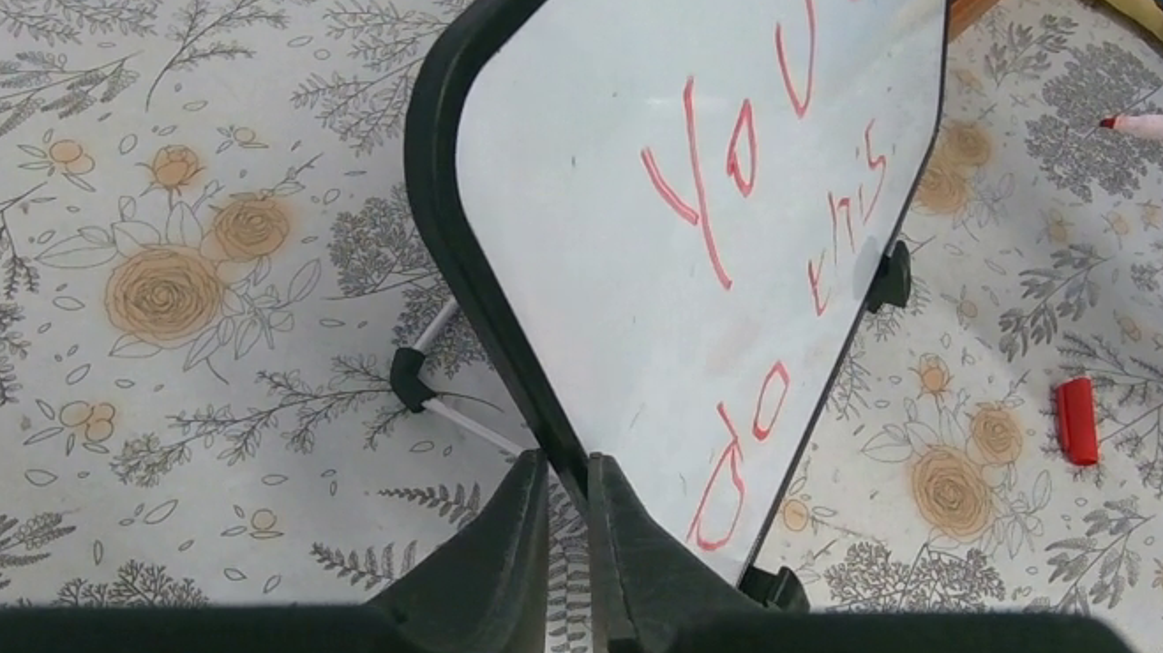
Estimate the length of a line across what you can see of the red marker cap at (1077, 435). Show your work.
Real size ~ 3.9 cm
Endpoints: (1071, 382), (1081, 465)
Size in the image = sqrt((1081 - 1071)**2 + (465 - 382)**2) = 84 px
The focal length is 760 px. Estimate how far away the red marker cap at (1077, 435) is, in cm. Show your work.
Distance from the camera = focal length * real size / size in the image = 760 * 3.9 / 84 = 35.3 cm
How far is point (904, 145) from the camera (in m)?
0.310
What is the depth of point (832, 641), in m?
0.033
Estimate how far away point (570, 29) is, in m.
0.110
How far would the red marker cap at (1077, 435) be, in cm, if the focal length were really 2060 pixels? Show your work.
Distance from the camera = focal length * real size / size in the image = 2060 * 3.9 / 84 = 95.6 cm
